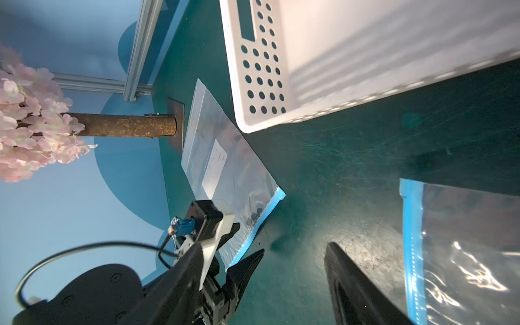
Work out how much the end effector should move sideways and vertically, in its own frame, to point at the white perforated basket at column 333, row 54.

Shift 7.3 centimeters right and 8.8 centimeters up.

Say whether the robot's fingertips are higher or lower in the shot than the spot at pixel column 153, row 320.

In the shot, the robot's fingertips appear higher than the spot at pixel column 153, row 320.

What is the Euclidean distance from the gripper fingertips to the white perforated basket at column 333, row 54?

Something like 18.6 centimeters.

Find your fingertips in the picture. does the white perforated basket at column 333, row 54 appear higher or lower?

In the picture, the white perforated basket at column 333, row 54 appears higher than the fingertips.

